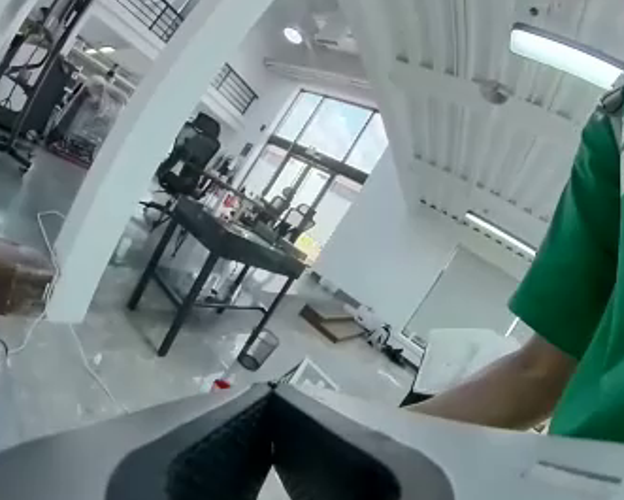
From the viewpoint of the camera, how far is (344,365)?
330.8cm

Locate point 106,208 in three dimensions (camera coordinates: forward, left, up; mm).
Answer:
(1081, 919, 190)

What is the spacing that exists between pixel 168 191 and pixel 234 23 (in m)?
1.967

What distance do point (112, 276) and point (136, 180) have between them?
27.68 inches

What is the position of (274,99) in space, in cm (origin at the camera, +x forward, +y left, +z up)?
(623.5, 82.7, 357.9)

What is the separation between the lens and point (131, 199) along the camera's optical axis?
115.8cm

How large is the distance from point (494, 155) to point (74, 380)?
3892 mm

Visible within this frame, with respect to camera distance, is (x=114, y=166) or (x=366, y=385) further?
(x=366, y=385)

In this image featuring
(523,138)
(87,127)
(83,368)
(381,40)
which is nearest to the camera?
(83,368)

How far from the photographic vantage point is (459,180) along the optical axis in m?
3.731

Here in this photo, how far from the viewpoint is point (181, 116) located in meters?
1.150

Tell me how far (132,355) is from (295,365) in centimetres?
158.2

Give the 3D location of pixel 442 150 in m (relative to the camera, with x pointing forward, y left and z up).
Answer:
(3.423, -1.669, 1.256)

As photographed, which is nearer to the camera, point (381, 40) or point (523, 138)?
point (381, 40)

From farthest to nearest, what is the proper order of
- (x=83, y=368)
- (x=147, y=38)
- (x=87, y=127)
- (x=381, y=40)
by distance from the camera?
1. (x=147, y=38)
2. (x=87, y=127)
3. (x=381, y=40)
4. (x=83, y=368)

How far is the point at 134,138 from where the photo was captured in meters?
1.036

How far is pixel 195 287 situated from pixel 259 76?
6524mm

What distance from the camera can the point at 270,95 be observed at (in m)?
6.230

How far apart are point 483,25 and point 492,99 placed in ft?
1.713

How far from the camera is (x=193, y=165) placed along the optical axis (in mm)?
2581

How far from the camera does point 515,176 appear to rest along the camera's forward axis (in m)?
2.889

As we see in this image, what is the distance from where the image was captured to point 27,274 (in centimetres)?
89.4

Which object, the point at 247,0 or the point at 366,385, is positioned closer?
the point at 247,0
